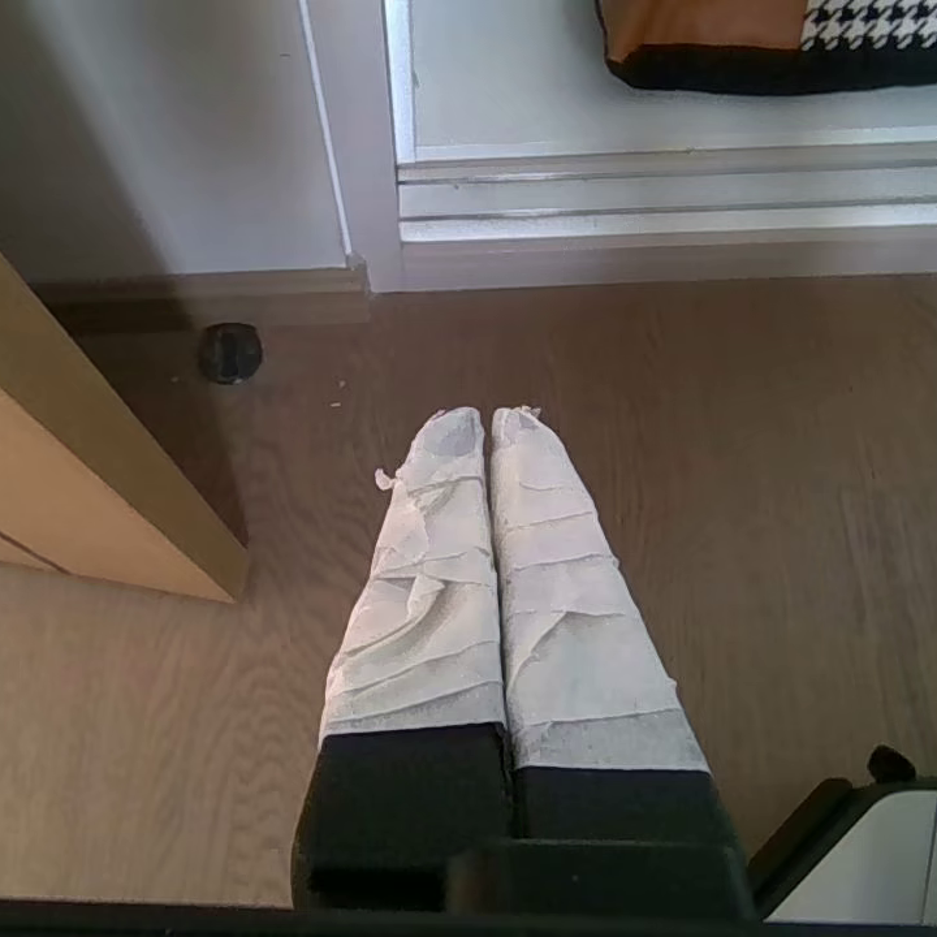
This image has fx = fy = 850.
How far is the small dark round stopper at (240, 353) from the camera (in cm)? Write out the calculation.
Actual size ≈ 6.3 cm
Edges: (198, 353), (263, 353)
Size in pixels = 263 - 198 = 65 px
Depth = focal length · actual size / size in pixels = 850 · 6.3 / 65 = 82.4 cm
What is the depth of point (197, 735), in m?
0.71
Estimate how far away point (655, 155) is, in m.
0.81
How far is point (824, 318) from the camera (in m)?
0.82
